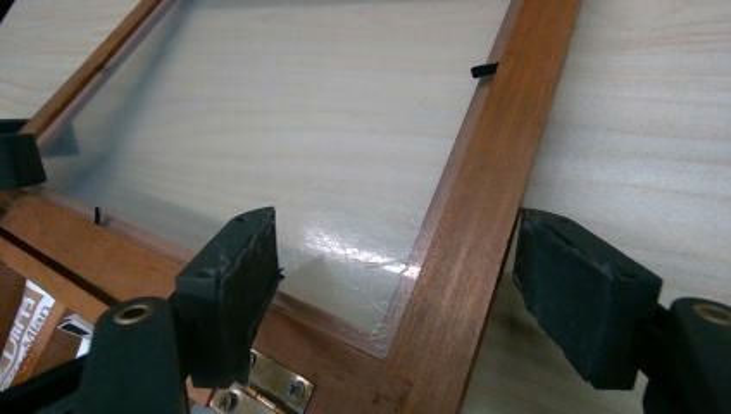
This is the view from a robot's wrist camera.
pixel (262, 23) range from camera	21.8 cm
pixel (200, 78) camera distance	22.4 cm
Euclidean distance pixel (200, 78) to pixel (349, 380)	20.5 cm
